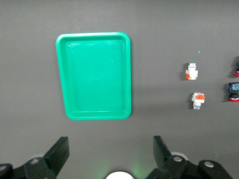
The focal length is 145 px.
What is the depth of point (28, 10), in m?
0.51
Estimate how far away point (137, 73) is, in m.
0.56
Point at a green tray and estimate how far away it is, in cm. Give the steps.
Position in the image: (95, 76)
Endpoints: (92, 32), (95, 119)
Apparent span = √((95 - 92)² + (119 - 32)²) = 87 px
Real span ≈ 33.3 cm
Distance = focal length · real span / apparent span = 145 · 33.3 / 87 = 55.5 cm
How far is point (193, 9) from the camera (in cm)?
50.4
